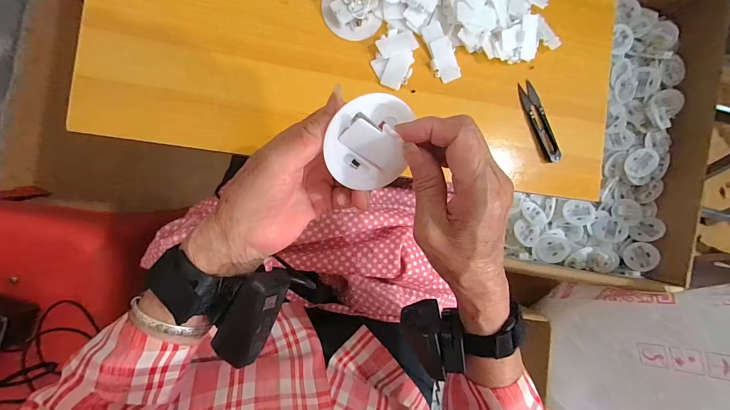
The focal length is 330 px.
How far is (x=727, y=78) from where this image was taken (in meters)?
0.95

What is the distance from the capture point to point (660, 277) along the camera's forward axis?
2.462 feet

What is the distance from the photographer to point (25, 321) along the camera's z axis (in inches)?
19.03

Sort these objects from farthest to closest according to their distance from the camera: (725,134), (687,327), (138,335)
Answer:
(725,134) → (687,327) → (138,335)

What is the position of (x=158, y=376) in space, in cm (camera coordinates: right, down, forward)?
(-14.9, 12.4, 23.8)

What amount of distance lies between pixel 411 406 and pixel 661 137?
78.8cm

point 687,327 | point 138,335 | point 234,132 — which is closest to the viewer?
point 138,335

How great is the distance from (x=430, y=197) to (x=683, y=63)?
0.89 metres

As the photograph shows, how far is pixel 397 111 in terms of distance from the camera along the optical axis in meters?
0.22

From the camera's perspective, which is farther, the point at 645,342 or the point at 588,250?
the point at 588,250

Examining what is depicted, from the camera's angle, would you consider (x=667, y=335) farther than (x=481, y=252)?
Yes

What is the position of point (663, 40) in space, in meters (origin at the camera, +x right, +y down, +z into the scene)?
(0.675, -0.373, 0.730)

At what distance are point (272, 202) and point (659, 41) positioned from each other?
38.18 inches

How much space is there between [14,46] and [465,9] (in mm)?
956

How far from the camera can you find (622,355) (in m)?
0.67

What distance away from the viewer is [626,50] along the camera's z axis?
2.390 ft

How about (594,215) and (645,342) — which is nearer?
(645,342)

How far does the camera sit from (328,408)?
0.29m

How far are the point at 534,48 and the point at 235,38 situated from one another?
34.1 cm

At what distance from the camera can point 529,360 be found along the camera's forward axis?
2.153 feet

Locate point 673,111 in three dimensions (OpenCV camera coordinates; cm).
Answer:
(68.8, -21.0, 72.3)

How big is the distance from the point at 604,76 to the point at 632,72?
48.9cm

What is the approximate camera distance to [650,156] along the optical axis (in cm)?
72.8
